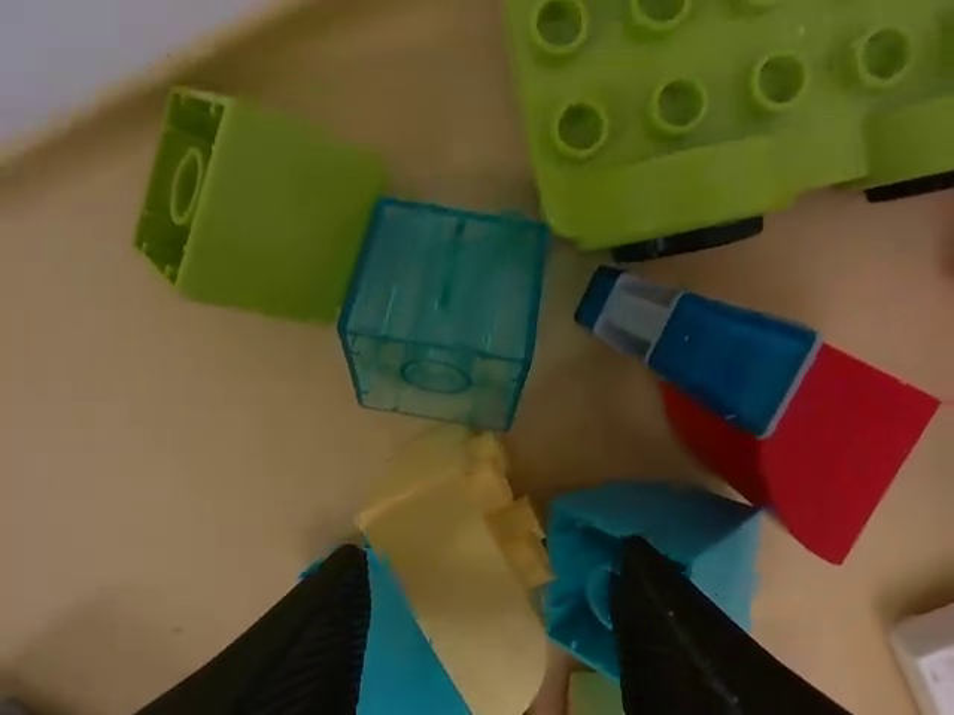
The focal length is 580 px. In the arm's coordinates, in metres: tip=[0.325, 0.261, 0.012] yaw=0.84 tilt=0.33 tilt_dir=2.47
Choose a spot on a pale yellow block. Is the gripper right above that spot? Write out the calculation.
Pale yellow block: at (461, 589)
Going straight down, the gripper lands at: (493, 557)
Error right in the picture ≈ -0.005 m
Error up in the picture ≈ -0.006 m
Picture right, in the arm's axes = (cos(yaw), sin(yaw)) = (cos(0.84), sin(0.84)) = (0.667, 0.745)
Picture up, in the arm's axes = (-sin(yaw), cos(yaw)) = (-0.745, 0.667)
Move = error right × picture right + error up × picture up = -0.005 × (0.667, 0.745) + (-0.006) × (-0.745, 0.667) = (0.001, -0.008) m
Goal = tip + move = (0.325, 0.261) + (0.001, -0.008) = (0.326, 0.253) m
Distance to move = √(0.001² + (-0.008)²) = 0.008 m
Lined up (within 0.02 m)? 0.008 < 0.02, so yes
